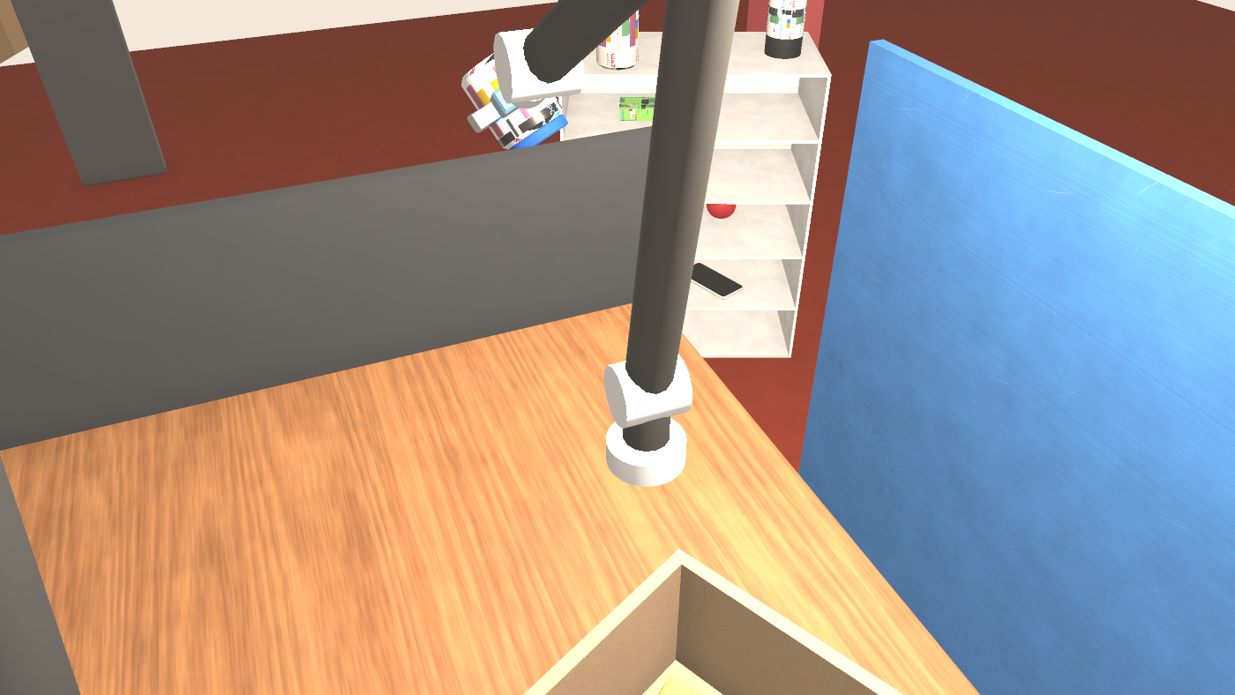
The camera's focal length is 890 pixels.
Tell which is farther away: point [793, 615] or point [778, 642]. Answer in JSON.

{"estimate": "point [793, 615]"}

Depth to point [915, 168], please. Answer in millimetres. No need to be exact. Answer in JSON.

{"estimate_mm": 1069}

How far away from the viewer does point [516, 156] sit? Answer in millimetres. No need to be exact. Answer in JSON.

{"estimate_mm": 971}

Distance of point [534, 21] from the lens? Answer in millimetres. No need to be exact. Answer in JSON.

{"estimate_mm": 4410}

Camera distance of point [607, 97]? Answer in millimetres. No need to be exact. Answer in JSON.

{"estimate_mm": 2048}

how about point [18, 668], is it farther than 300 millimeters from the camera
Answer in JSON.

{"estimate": true}

